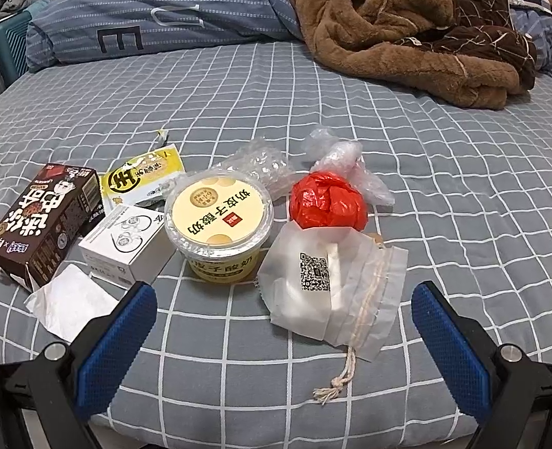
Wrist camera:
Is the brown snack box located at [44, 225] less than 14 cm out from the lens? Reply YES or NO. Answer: NO
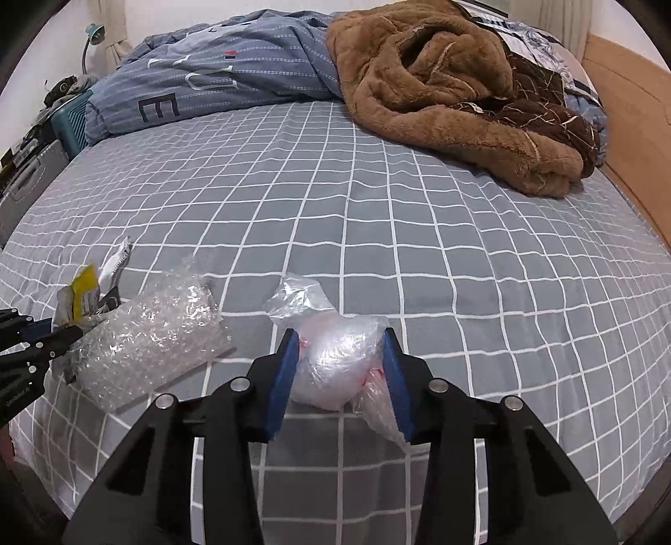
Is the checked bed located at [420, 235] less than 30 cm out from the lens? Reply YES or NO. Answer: YES
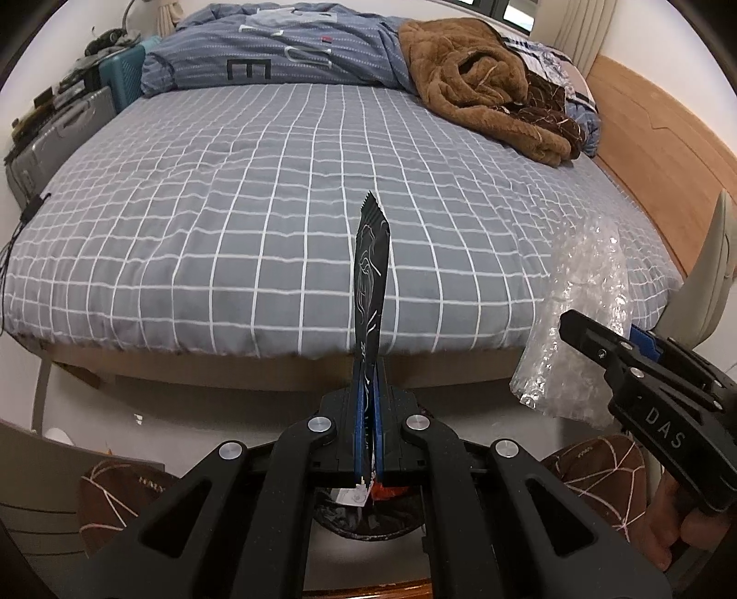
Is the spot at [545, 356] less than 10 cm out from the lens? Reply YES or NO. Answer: NO
